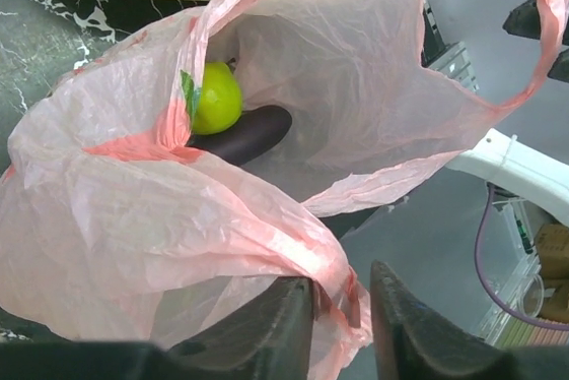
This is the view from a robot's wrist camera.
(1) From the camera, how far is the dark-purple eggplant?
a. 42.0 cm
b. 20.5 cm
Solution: a
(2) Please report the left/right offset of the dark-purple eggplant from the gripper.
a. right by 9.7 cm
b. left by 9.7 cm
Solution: b
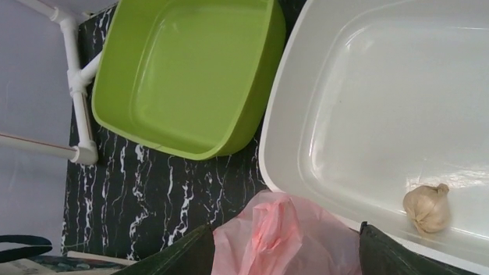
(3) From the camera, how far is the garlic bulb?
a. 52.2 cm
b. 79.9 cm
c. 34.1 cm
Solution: c
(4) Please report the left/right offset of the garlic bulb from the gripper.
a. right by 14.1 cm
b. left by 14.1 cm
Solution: a
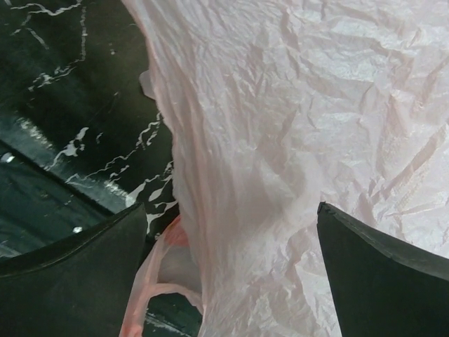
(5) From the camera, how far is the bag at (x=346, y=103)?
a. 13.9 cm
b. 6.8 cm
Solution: a
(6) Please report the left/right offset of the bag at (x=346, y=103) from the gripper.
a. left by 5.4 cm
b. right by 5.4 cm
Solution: b
